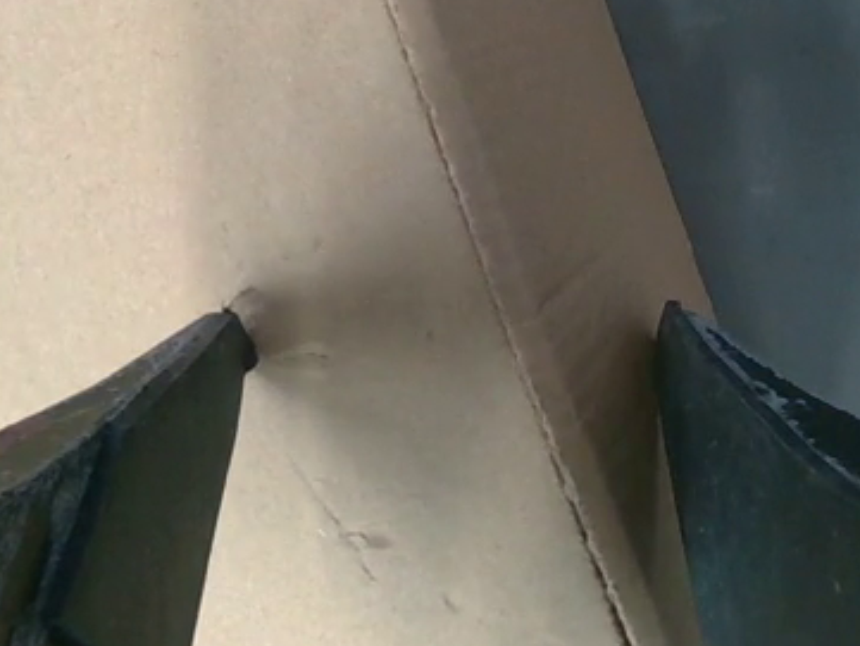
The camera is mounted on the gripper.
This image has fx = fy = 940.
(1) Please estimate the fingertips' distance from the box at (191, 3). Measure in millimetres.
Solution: 63 millimeters
